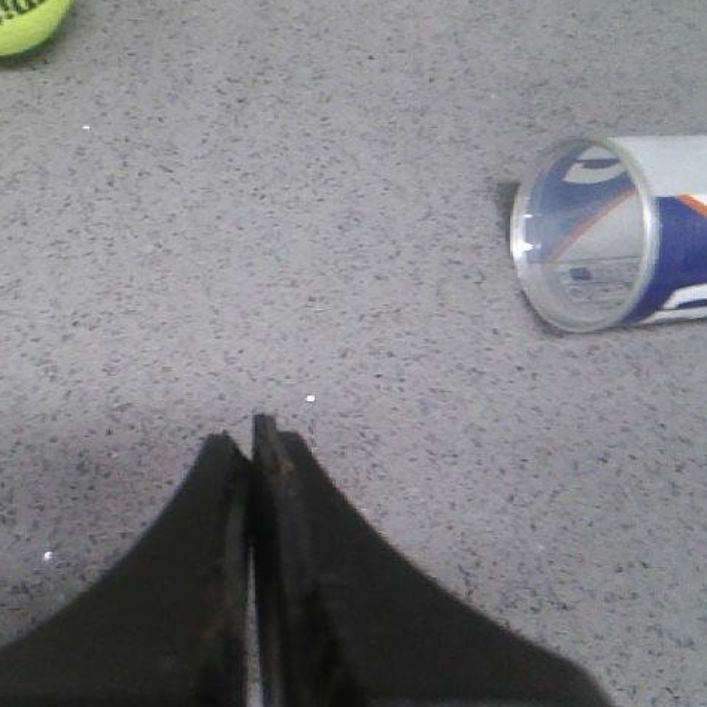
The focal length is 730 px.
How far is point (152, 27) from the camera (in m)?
0.331
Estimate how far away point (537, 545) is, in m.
0.268
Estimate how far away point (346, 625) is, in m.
0.066
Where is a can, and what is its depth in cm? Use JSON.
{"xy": [616, 222], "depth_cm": 33.3}
